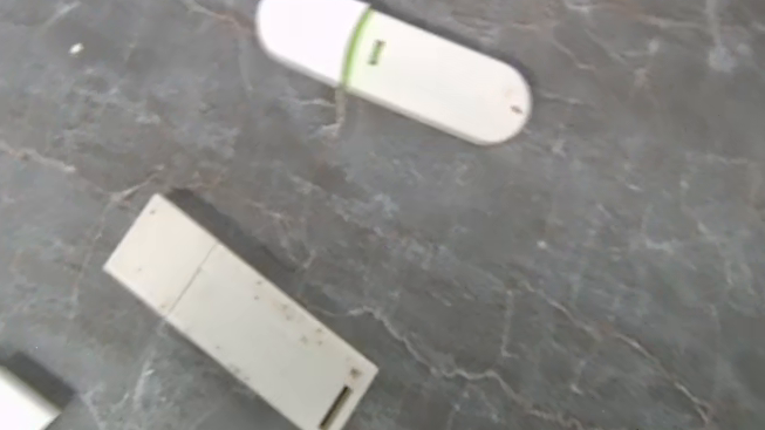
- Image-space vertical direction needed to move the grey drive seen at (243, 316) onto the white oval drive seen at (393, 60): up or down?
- up
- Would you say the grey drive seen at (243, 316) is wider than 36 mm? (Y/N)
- N
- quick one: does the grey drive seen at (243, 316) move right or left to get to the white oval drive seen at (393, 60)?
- right
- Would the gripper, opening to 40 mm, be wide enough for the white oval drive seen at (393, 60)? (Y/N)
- Y
